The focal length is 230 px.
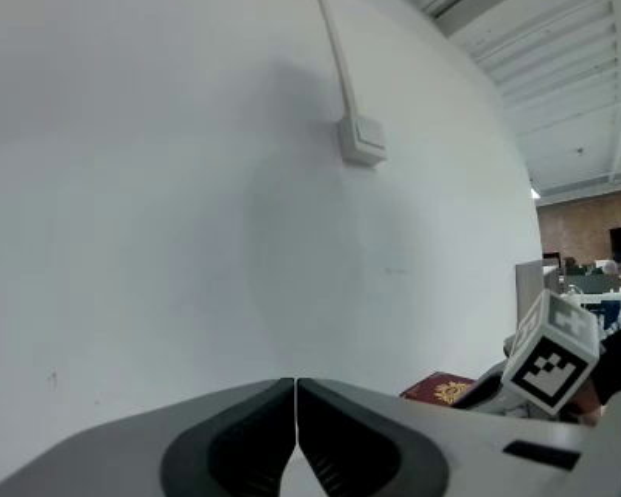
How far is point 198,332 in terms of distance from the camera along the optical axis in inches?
10.65

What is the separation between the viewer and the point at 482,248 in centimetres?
71.8

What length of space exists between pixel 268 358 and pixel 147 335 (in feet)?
0.549

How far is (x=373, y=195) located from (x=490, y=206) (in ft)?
2.267

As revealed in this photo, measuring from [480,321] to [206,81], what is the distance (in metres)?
0.960

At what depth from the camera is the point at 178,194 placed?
0.281 metres

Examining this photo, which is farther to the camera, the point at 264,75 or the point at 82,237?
the point at 264,75

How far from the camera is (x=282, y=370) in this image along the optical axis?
0.319 m

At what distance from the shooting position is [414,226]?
0.516 m

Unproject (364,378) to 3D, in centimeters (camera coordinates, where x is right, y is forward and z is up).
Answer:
(10.4, 39.5, -24.1)

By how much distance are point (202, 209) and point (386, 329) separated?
39.0 centimetres

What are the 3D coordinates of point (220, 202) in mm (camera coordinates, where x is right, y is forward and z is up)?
(-123, 308, 66)

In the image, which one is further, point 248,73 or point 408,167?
point 408,167

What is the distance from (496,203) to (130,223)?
1.207 m

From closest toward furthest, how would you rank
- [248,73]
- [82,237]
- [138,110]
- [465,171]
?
[82,237], [138,110], [248,73], [465,171]

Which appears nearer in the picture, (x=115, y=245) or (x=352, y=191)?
(x=115, y=245)

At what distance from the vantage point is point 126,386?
0.212m

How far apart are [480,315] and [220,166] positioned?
85.1 centimetres

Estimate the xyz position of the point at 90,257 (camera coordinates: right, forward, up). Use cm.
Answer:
(-26.4, 21.6, -0.7)

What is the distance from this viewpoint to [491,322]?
28.51 inches

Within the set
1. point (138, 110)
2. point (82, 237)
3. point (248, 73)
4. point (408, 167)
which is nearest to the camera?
point (82, 237)

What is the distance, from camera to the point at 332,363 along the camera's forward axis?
1.192ft

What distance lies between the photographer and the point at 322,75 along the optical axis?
1.453 feet
